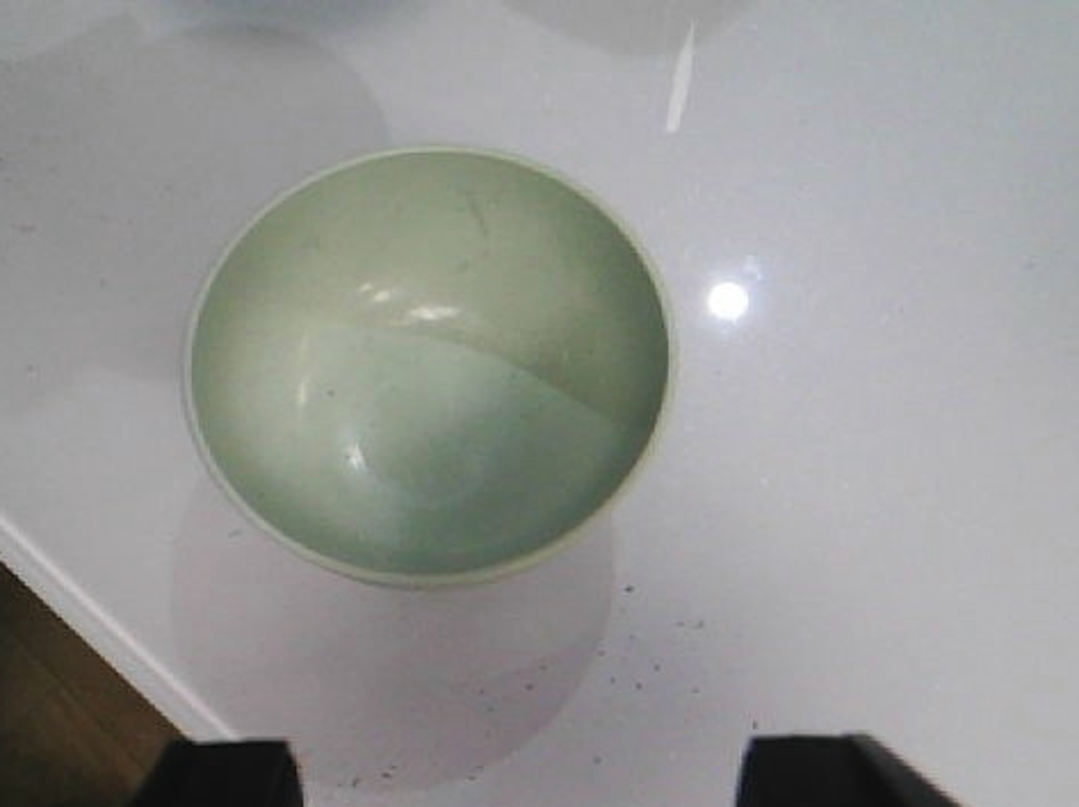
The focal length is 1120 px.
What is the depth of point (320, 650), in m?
0.338
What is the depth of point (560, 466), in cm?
33.4
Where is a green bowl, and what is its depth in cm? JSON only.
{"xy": [427, 347], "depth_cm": 35.0}
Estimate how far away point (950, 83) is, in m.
0.404
